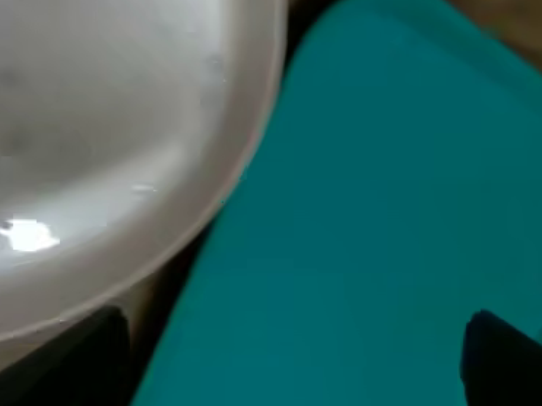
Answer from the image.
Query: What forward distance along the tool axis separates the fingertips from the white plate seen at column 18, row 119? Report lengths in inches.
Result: Looks like 2.9 in.
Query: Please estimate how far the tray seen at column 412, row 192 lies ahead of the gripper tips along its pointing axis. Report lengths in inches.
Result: 6.4 in more.
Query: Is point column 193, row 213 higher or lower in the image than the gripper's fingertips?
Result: In the image, point column 193, row 213 appears higher than the gripper's fingertips.
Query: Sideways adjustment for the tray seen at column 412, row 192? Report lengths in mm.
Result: Around 66 mm to the right.
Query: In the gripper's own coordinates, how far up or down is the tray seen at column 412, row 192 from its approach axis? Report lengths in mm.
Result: The gripper should go 60 mm down.
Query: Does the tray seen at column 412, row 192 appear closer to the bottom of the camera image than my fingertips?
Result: No.
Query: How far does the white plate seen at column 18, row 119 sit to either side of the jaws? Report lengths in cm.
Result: About 9.0 cm to the left, I think.
